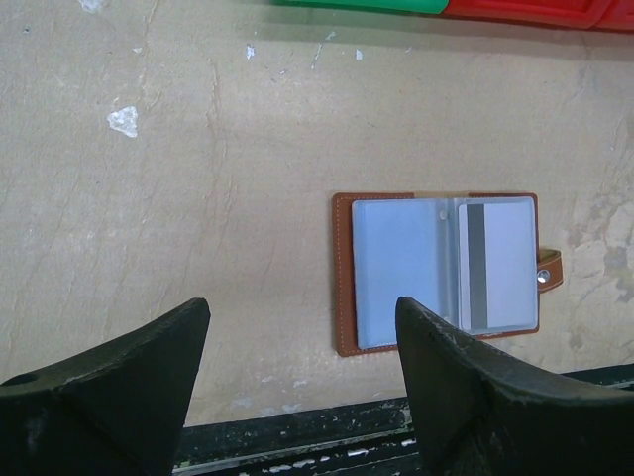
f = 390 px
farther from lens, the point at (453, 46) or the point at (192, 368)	the point at (453, 46)
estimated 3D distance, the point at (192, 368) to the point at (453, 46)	268 millimetres
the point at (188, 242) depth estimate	226 millimetres
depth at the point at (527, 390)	61 millimetres
